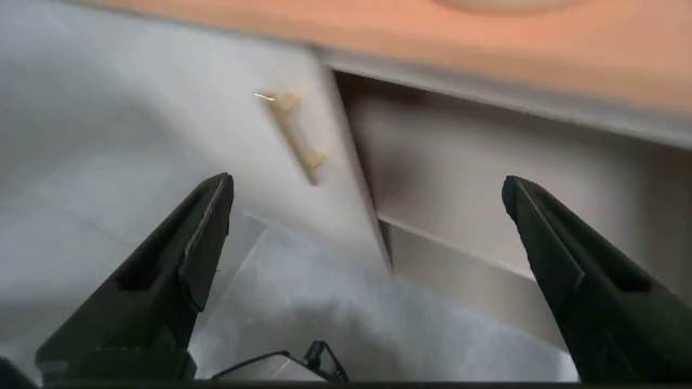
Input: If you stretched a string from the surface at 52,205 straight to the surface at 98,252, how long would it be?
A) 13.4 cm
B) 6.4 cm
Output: A
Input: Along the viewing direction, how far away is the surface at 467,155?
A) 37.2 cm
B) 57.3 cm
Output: B
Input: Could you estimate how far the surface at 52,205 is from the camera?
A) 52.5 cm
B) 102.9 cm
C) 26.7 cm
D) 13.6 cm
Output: A
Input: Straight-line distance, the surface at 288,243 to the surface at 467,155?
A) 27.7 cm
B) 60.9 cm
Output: B
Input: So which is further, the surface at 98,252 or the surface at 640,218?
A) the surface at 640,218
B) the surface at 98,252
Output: B
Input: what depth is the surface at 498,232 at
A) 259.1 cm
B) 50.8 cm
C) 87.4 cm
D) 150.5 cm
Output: B
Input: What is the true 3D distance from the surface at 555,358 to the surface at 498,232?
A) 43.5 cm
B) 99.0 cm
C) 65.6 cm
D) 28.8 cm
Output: A
